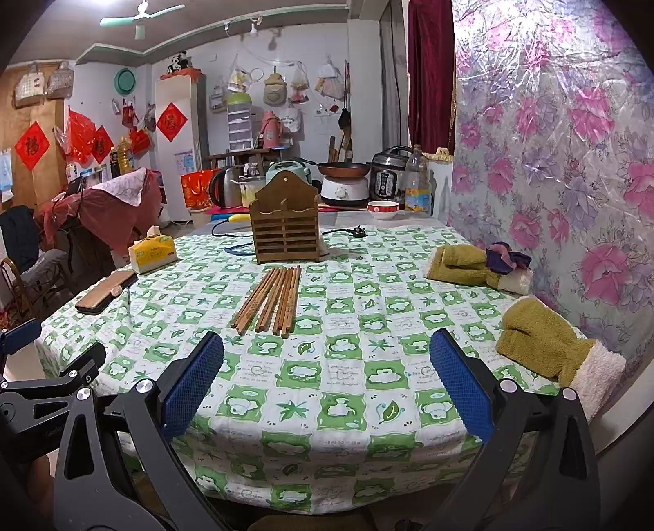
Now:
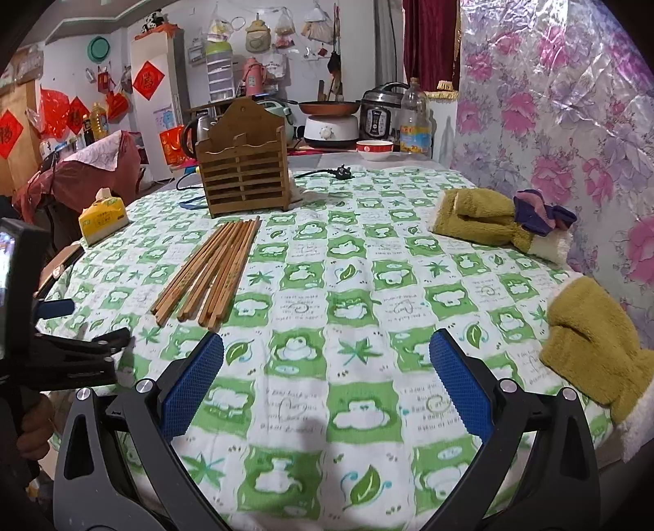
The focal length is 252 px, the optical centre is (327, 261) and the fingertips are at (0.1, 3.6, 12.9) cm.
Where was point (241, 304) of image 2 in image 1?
[301, 322]
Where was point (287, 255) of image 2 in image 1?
[326, 293]
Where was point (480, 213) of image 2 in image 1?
[460, 262]
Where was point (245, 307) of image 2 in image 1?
[304, 323]
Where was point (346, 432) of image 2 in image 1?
[376, 384]
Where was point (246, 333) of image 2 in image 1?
[308, 338]
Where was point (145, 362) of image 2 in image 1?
[235, 356]
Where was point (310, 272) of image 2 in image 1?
[344, 303]
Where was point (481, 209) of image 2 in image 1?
[461, 259]
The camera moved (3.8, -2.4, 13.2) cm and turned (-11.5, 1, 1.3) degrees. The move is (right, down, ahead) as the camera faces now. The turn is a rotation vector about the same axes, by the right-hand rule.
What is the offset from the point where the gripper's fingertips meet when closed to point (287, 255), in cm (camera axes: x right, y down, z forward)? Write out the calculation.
Same point in image 1: (326, 293)
Lens distortion: small
Corrected for the turn = (326, 293) rotated by (11.5, -1, -1.3) degrees = (322, 242)
Parallax in x = 322 - 287 = 35 px
Pixels from centre = 322 - 327 = -5 px
Depth = (focal length × move right - pixels from centre × move ahead) / parallax = (252 × 3.8 - (-5) × 13.2) / 35 = (957.6 - (-66)) / 35 = 1023.6 / 35 = 29.2 cm
Right of the camera = (x - centre x) × depth / focal length = (287 - 327) × 29.2 / 252 = -4.6 cm
Down from the camera = (y - centre y) × depth / focal length = (255 - 261) × 29.2 / 252 = -0.7 cm
Offset = (right, down, depth) - fingertips = (-4.6, -0.7, 29.2) - (0.1, 3.6, 12.9) = (-4.7, -4.3, 16.3) cm
Is that point where the fingertips would close? no
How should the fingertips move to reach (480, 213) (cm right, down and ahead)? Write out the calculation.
Same point in image 1: (460, 262)
Lens distortion: too large to triangulate
Depth ≈ 27.6 cm
Right of the camera ≈ 19.6 cm
Down from the camera ≈ -6.2 cm
Offset = (right, down, depth) - fingertips = (19.6, -6.2, 27.6) - (0.1, 3.6, 12.9) = (19.5, -9.8, 14.7) cm
Is that point where the fingertips would close? no
